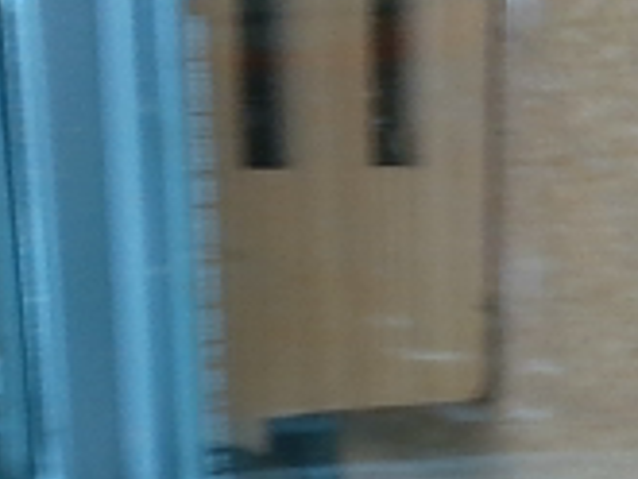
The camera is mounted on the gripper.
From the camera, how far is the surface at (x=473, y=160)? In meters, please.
Around 0.217 meters.
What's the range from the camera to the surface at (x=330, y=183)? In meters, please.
Around 0.207 meters.
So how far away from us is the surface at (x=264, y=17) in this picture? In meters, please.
Around 0.200 meters.
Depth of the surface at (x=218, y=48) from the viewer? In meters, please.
Around 0.197 meters.
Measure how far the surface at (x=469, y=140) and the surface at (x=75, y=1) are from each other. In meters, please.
Around 0.074 meters.
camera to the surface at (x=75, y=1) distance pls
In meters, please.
Around 0.192 meters.
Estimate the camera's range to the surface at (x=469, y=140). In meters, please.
Around 0.217 meters.
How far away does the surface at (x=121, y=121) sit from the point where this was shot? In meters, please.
Around 0.190 meters.
